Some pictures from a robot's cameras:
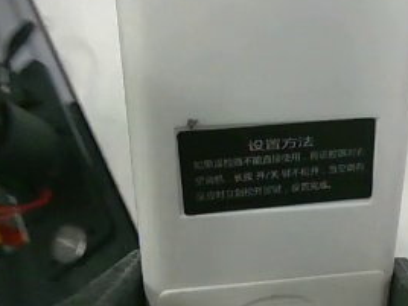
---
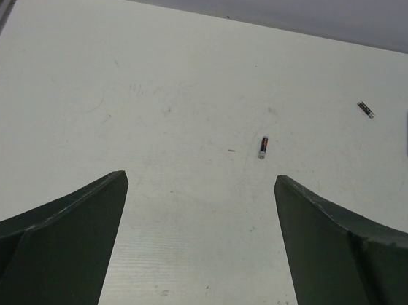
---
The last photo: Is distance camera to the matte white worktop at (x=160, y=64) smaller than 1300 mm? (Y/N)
Y
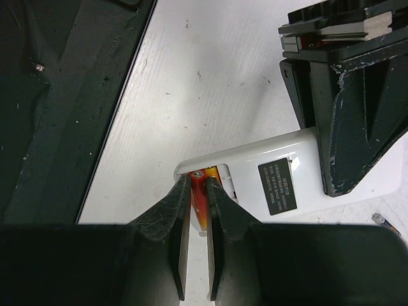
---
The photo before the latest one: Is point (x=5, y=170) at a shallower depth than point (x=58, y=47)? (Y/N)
Y
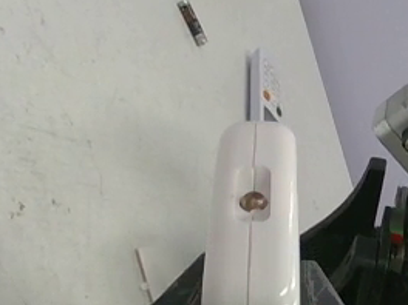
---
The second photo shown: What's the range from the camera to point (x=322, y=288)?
92 mm
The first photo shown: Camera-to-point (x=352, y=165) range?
111 mm
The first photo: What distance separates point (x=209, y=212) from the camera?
114 mm
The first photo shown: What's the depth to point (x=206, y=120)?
108 mm
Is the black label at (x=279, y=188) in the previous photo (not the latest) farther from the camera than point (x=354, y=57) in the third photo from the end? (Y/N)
N
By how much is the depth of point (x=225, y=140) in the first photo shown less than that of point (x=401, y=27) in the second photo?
625 mm
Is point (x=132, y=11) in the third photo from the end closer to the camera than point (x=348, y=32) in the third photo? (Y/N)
N
